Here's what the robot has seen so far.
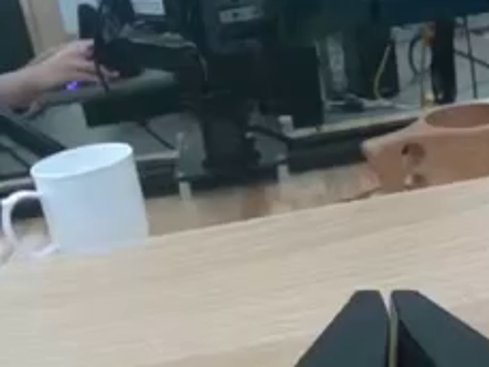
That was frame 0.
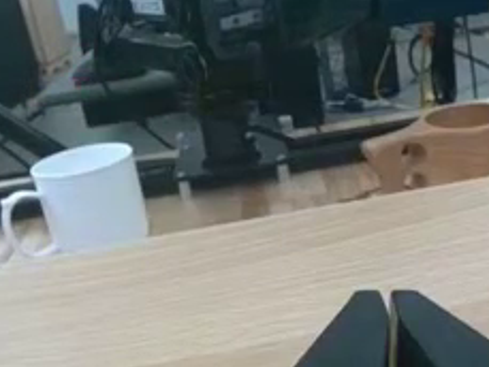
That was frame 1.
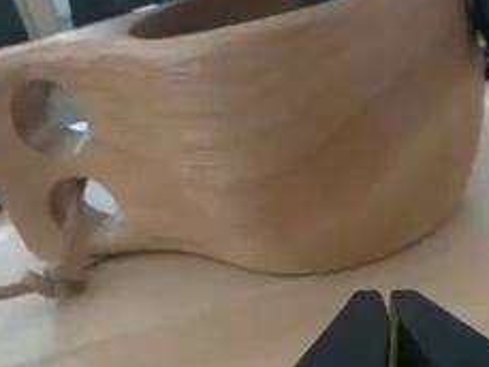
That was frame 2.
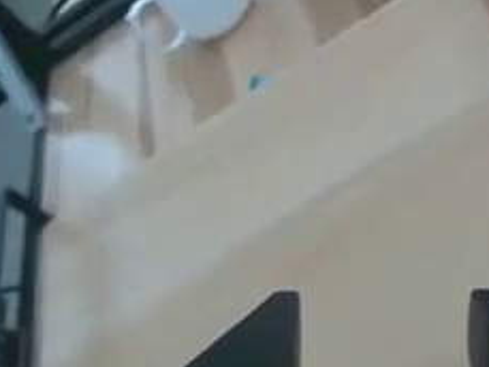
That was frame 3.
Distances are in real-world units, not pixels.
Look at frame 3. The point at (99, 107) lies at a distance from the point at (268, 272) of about 51.0 cm.
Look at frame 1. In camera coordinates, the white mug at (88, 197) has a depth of 57.7 cm.
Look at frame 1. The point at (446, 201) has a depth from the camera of 23.7 cm.
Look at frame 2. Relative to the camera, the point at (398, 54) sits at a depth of 14.9 cm.
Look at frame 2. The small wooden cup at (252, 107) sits 14.6 cm from the camera.
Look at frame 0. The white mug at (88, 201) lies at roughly 57.7 cm from the camera.
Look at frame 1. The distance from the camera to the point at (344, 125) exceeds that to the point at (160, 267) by 59.5 cm.
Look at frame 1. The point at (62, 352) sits 19.0 cm from the camera.
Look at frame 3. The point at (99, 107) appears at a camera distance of 74.7 cm.
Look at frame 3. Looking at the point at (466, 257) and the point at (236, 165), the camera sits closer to the point at (466, 257).
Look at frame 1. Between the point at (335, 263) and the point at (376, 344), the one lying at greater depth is the point at (335, 263).
